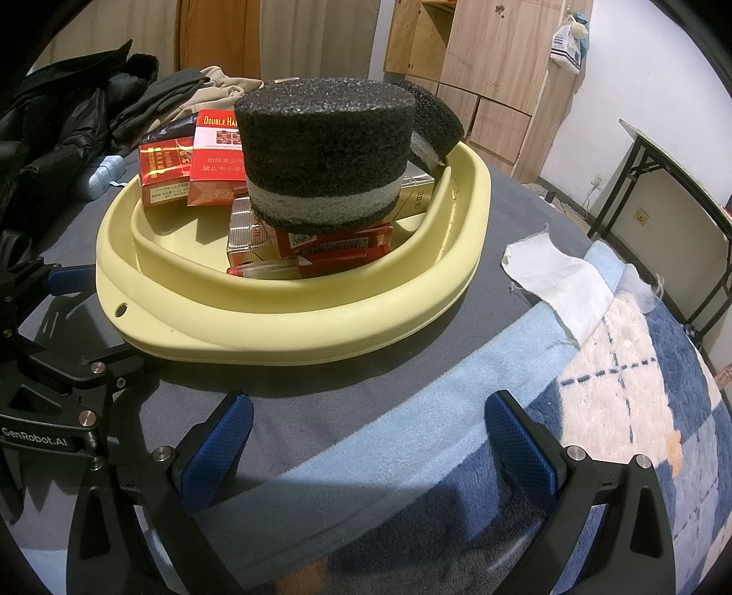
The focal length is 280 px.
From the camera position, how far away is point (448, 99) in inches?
53.05

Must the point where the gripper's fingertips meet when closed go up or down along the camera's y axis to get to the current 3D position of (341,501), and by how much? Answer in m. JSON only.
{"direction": "down", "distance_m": 0.041}

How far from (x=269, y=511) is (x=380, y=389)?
0.258ft

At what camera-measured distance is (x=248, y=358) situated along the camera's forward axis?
0.10m

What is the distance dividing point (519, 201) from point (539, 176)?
1.76 metres

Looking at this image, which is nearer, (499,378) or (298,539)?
(298,539)

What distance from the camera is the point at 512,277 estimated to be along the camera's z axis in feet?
0.61

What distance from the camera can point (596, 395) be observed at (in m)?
0.14

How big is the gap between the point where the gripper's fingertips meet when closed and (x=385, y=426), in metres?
0.02

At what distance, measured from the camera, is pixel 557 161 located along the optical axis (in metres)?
1.33

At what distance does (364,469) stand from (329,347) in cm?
5.5

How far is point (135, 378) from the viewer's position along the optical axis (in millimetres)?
102

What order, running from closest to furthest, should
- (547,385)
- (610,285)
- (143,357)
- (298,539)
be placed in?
(298,539) < (143,357) < (547,385) < (610,285)

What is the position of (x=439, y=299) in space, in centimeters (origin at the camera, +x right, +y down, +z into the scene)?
(3.3, -0.5, 12.6)

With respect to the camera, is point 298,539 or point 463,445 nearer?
point 298,539

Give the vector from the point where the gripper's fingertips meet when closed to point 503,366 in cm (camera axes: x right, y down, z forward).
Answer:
(7.3, -0.7, 1.0)

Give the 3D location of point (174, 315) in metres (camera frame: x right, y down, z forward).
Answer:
(-0.079, 0.001, 0.098)

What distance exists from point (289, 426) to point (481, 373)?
0.10m

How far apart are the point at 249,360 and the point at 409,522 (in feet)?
0.31

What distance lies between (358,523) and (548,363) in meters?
0.14

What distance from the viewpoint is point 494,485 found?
0.337 ft

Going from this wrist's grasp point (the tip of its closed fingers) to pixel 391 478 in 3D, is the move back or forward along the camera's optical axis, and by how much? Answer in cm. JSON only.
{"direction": "back", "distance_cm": 2.5}

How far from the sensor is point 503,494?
100 mm

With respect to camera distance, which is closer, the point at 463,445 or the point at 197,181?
the point at 463,445

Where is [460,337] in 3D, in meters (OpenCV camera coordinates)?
(0.054, 0.015, 0.157)

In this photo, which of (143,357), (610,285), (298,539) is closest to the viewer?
(298,539)

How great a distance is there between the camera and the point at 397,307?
0.12 metres
